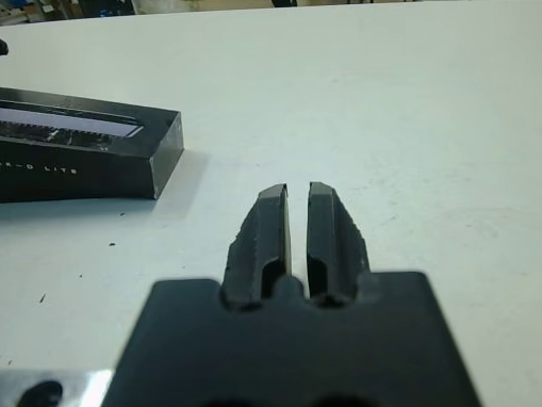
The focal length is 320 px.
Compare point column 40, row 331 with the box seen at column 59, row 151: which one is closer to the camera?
point column 40, row 331
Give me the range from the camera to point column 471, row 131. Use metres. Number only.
0.195
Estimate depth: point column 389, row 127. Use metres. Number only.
0.210
